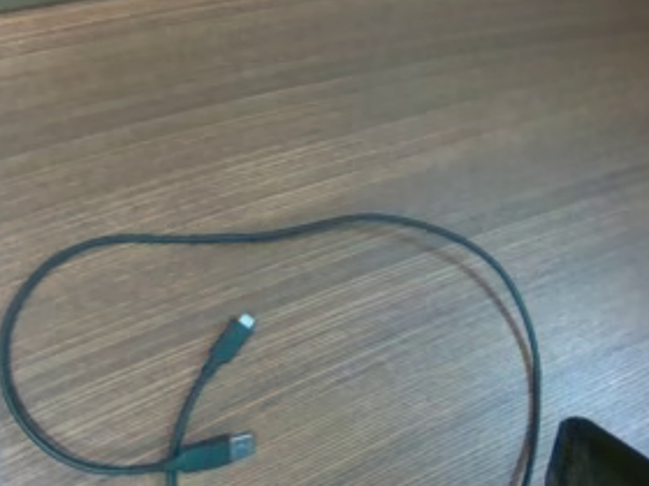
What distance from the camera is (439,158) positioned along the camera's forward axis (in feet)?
1.671

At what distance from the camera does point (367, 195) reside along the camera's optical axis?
48.0cm

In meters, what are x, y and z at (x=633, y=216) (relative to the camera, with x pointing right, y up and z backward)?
(0.217, 0.020, -0.543)

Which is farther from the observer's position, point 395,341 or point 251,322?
point 395,341

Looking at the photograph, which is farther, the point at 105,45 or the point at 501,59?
the point at 501,59

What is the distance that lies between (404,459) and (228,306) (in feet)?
0.418

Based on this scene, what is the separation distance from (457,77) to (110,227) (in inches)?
10.74

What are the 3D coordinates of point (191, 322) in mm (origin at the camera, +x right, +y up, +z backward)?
(-74, -43, -414)

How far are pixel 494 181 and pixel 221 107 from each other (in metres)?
0.191

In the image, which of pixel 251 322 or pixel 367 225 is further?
pixel 367 225

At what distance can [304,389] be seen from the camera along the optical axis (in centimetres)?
42.0

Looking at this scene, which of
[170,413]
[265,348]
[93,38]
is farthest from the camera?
[93,38]

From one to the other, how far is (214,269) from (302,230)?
6.1 cm

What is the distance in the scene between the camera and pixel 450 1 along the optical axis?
56.9 centimetres

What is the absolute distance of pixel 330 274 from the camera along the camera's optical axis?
45.2 cm

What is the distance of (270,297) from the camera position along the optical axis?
43.4 centimetres

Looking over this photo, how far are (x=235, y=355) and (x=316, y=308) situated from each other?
2.22 inches

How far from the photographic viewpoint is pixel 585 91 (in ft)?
1.891

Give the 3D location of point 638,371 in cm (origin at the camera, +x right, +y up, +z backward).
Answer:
(19.8, -8.0, -49.4)

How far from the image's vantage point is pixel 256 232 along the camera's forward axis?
445mm

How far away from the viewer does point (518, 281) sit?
1.613ft

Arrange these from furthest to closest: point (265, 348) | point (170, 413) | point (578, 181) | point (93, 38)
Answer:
point (578, 181) → point (93, 38) → point (265, 348) → point (170, 413)

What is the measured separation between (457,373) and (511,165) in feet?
0.517
